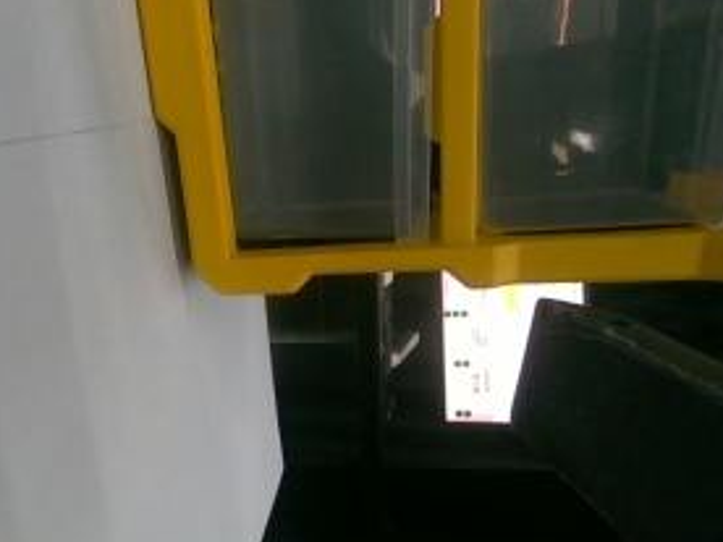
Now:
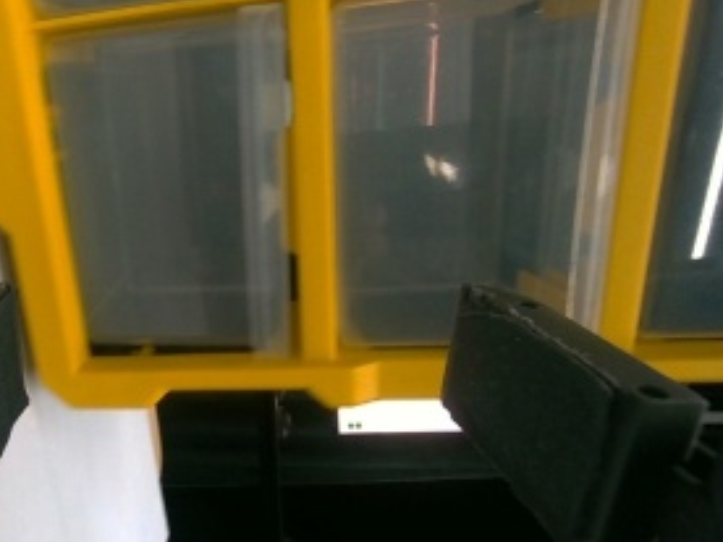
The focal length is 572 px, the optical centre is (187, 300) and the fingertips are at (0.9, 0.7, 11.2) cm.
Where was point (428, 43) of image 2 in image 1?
out of view
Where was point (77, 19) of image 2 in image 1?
out of view
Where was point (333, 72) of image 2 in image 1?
out of view
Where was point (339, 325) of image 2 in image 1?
[479, 213]
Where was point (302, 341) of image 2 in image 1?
[442, 228]
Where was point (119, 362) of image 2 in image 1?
[266, 252]
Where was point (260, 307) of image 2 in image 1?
[403, 192]
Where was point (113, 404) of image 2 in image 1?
[260, 289]
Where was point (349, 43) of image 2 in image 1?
out of view
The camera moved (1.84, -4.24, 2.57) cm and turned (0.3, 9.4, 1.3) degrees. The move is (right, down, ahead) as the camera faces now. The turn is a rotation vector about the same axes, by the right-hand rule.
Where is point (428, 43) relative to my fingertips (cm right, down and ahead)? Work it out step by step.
In image 1: out of view, so can't triangulate
Depth ≈ 17.0 cm
Right of the camera = (x - centre x) · depth / focal length = (428 - 187) · 17.0 / 572 = 7.2 cm
Down from the camera = (y - centre y) · depth / focal length = (43 - 300) · 17.0 / 572 = -7.6 cm
Offset = (right, down, depth) - fingertips = (7.2, -7.6, 17.0) - (0.9, 0.7, 11.2) = (6.3, -8.3, 5.8) cm
Would closing now pinch that exact spot? no
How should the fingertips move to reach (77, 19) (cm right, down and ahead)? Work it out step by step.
In image 1: out of view, so can't triangulate
Depth ≈ 18.2 cm
Right of the camera = (x - centre x) · depth / focal length = (77 - 187) · 18.2 / 572 = -3.5 cm
Down from the camera = (y - centre y) · depth / focal length = (19 - 300) · 18.2 / 572 = -8.9 cm
Offset = (right, down, depth) - fingertips = (-3.5, -8.9, 18.2) - (0.9, 0.7, 11.2) = (-4.4, -9.6, 7.0) cm
Would closing now pinch that exact spot? no
